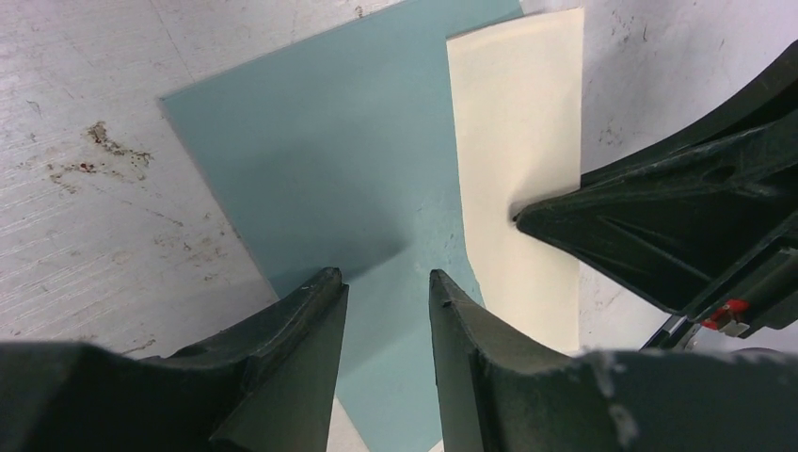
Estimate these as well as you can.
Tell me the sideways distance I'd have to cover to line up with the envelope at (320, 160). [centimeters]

Looks like 2.0 centimeters left.

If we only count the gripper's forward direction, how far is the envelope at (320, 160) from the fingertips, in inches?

Looks like 0.8 inches.

